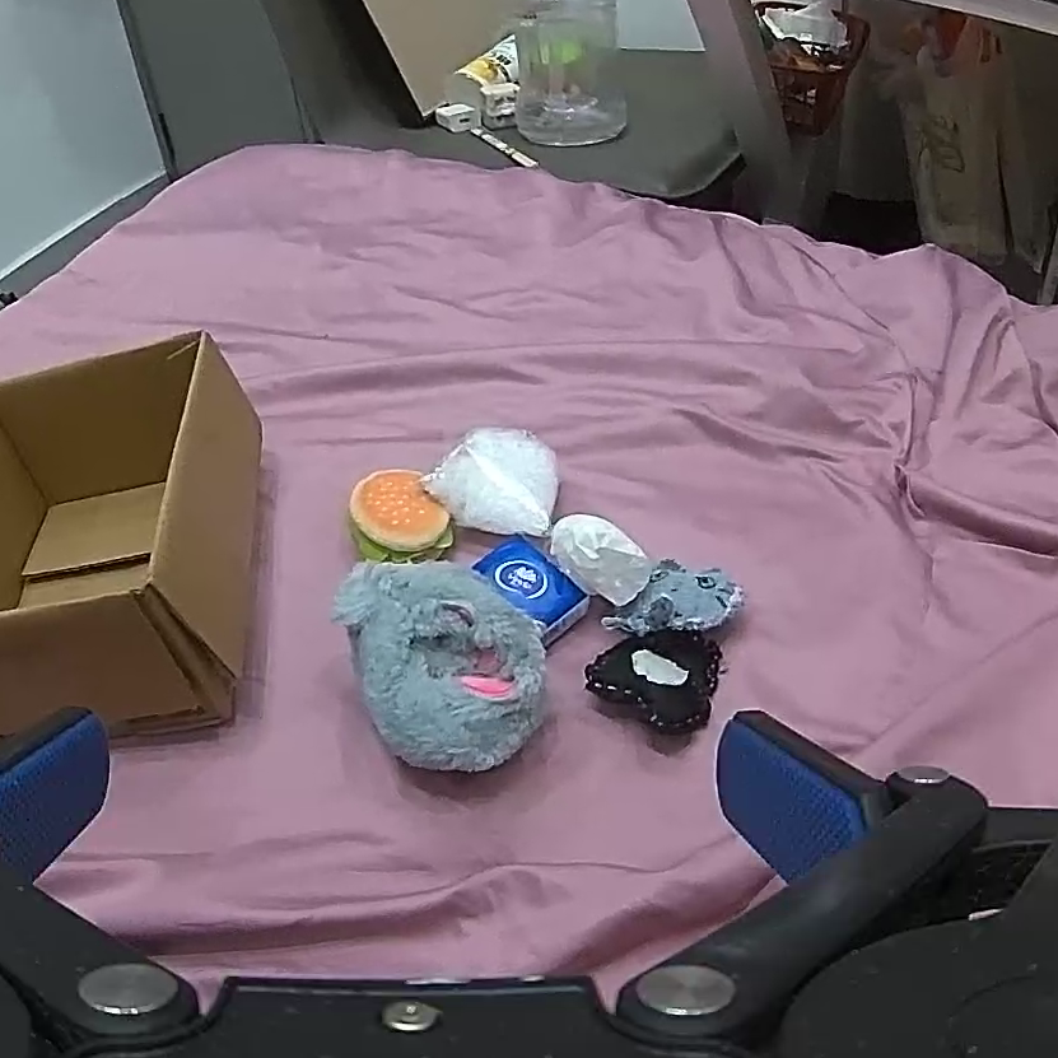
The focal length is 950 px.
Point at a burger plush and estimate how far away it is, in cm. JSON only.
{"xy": [402, 514], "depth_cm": 48.1}
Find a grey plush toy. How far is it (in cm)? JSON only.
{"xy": [447, 667], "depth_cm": 38.4}
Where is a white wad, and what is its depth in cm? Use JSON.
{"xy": [596, 555], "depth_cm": 43.5}
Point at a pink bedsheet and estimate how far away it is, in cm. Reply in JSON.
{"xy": [765, 413], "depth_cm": 53.0}
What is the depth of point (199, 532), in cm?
43.2
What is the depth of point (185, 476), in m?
0.43
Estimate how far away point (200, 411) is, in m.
0.47
